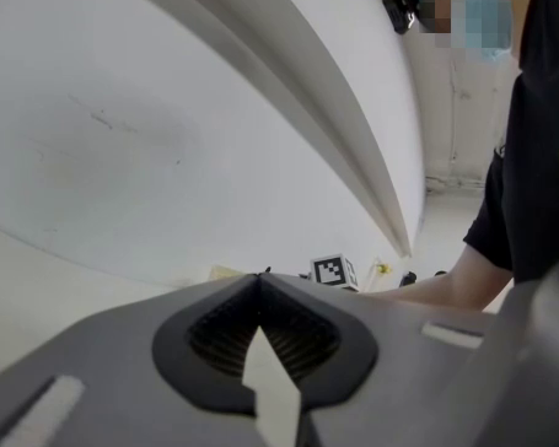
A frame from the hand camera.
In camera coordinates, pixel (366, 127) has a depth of 64.1 cm.
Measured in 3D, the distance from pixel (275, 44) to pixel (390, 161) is 81.8 cm.
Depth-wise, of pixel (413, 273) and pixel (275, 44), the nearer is pixel (275, 44).
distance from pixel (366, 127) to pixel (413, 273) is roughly 455.0 cm
